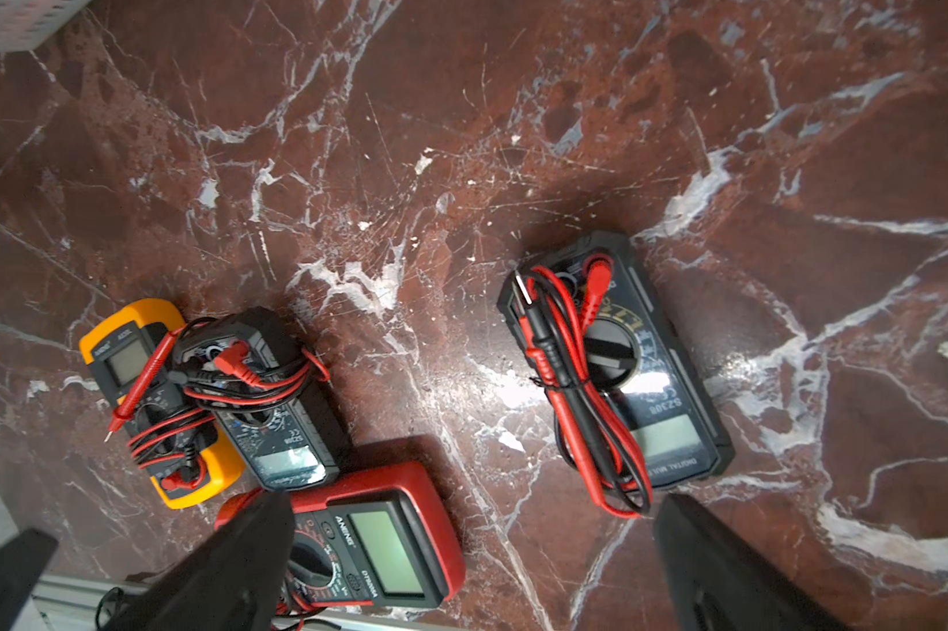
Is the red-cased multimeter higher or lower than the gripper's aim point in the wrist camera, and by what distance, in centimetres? Down 16.5 cm.
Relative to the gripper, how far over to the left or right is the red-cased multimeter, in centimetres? Left 6.4 cm.
